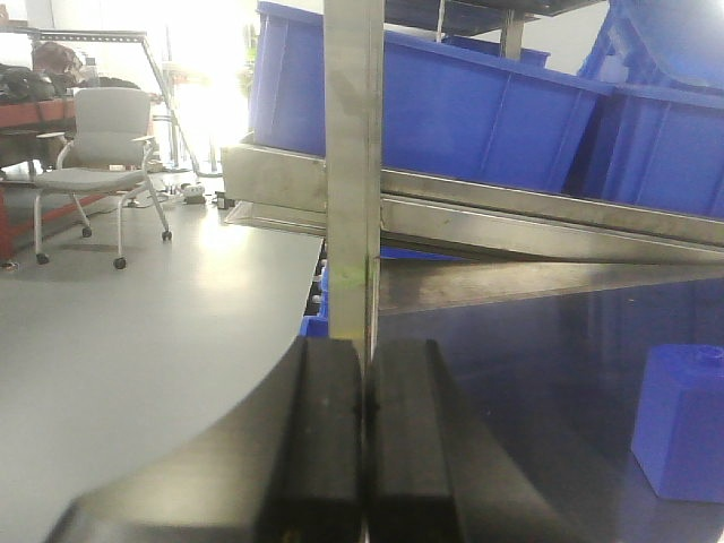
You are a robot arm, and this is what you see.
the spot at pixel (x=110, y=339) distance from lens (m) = 1.93
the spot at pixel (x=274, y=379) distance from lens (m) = 0.10
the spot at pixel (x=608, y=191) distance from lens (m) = 0.73
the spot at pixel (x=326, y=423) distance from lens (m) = 0.09
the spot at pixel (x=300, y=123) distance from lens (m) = 0.69
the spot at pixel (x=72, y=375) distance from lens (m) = 1.71
